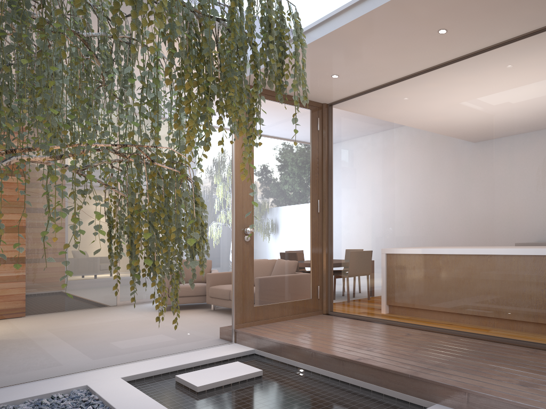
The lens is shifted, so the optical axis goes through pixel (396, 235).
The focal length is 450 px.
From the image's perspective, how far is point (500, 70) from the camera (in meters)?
3.70

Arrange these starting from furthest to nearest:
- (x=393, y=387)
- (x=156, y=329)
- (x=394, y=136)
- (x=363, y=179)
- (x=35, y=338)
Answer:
(x=363, y=179) > (x=394, y=136) > (x=156, y=329) > (x=35, y=338) > (x=393, y=387)

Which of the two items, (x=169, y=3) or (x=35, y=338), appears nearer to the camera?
(x=169, y=3)

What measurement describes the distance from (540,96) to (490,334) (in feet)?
6.39

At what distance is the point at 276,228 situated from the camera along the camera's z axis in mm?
4796

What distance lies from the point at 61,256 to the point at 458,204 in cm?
318

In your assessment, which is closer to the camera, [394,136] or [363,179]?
[394,136]

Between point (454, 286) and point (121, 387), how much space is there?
104 inches

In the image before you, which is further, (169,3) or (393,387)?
(393,387)

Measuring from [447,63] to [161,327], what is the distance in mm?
3437

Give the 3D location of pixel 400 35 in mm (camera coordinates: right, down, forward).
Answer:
(-18, -1569, 3524)

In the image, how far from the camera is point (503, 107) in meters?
3.68

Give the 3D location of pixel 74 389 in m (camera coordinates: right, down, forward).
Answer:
(-2.27, 1.09, 3.16)

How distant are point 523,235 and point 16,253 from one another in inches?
148

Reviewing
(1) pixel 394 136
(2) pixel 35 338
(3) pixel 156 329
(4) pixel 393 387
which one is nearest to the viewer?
(4) pixel 393 387

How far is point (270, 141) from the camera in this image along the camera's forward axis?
4.75m

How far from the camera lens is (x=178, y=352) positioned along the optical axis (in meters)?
4.05

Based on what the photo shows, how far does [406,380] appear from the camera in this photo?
2.87 meters

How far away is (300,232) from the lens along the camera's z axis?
198 inches

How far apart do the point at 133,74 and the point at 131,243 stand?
27.8 inches

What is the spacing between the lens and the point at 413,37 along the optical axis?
11.7 feet

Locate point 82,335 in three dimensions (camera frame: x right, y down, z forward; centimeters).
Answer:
(-248, 79, 352)

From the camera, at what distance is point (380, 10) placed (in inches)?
123
